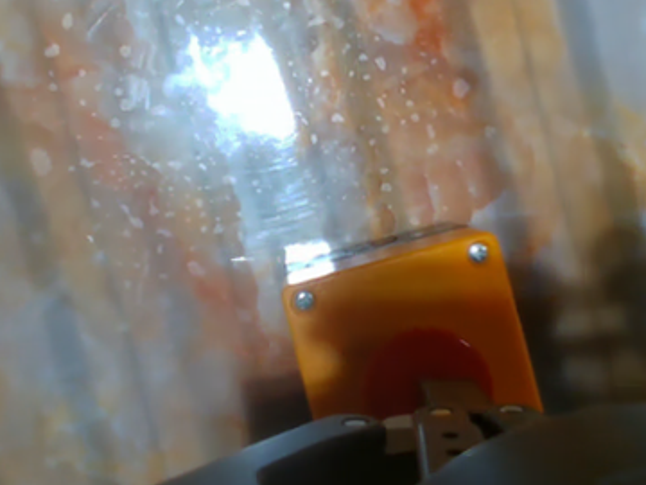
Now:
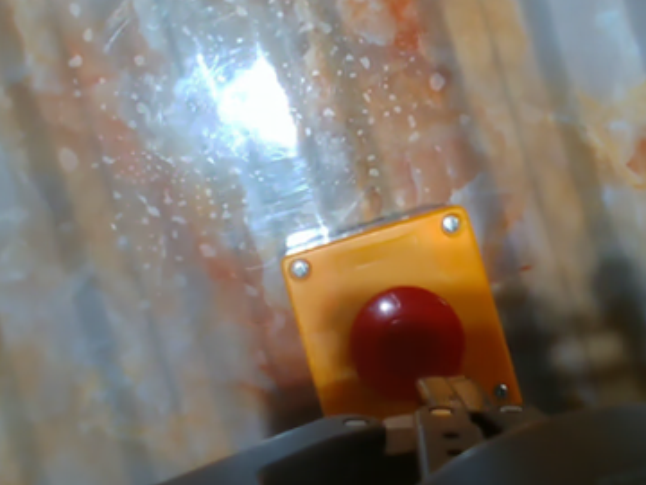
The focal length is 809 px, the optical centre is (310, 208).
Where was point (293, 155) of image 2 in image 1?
[296, 164]
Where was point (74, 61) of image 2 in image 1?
[51, 50]
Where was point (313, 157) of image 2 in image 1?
[318, 167]
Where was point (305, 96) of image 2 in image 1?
[312, 98]
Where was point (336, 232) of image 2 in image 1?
[341, 252]
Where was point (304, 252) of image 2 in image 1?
[308, 281]
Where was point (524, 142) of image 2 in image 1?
[556, 159]
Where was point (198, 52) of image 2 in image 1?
[192, 45]
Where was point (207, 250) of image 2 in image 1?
[195, 268]
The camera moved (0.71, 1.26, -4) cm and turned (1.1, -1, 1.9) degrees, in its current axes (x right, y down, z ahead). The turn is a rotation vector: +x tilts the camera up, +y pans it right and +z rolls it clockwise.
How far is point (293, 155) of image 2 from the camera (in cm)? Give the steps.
Same point in image 1: (296, 164)
Lens distortion: small
Corrected for the turn = (296, 164) rotated by (-1.1, 1, -1.9) degrees = (309, 180)
Shift in y = 180 - 155 = 25 px
Pixels from centre = 180 - 208 = -28 px
Depth = (focal length * move down - pixels from centre * move ahead) / shift = (809 * 1.26 - (-28) * (-4)) / 25 = (1019.34 - 112) / 25 = 907.34 / 25 = 36.3 cm
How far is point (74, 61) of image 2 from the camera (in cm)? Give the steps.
Same point in image 1: (51, 50)
Lens distortion: small
Corrected for the turn = (51, 50) rotated by (-1.1, 1, -1.9) degrees = (63, 75)
Shift in y = 75 - 61 = 14 px
Pixels from centre = 75 - 208 = -133 px
Depth = (focal length * move down - pixels from centre * move ahead) / shift = (809 * 1.26 - (-133) * (-4)) / 14 = (1019.34 - 532) / 14 = 487.34 / 14 = 34.8 cm
